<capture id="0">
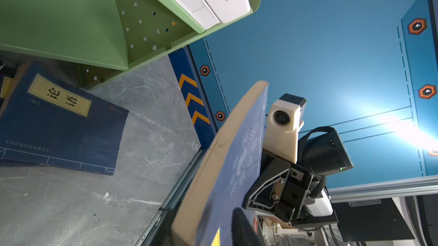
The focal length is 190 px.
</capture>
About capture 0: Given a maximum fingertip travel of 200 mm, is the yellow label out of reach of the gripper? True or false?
True
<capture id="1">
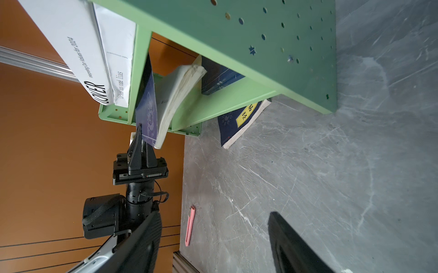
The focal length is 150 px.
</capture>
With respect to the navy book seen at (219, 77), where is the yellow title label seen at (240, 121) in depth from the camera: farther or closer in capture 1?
Farther
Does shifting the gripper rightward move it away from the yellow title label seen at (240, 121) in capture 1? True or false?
False
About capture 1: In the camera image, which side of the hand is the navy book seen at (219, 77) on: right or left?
Right
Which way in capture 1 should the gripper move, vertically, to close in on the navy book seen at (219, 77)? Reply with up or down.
Up
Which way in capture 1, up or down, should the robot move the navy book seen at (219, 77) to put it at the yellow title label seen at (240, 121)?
Down
